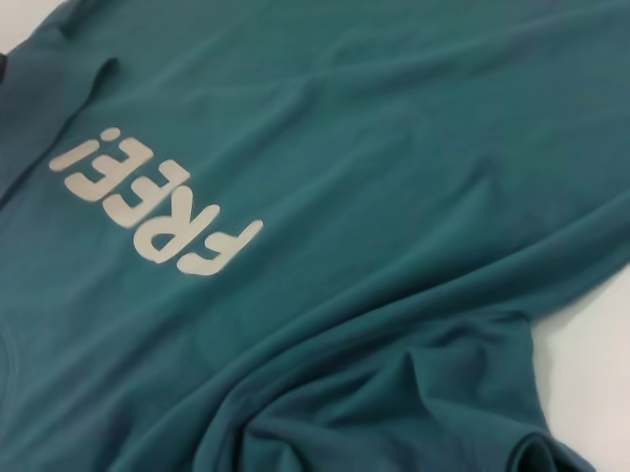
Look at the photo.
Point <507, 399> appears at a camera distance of 252 mm.
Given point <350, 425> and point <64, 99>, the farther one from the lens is point <64, 99>.
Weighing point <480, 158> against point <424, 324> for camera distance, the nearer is point <424, 324>.
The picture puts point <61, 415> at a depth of 278 mm.
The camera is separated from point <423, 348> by 264 mm.
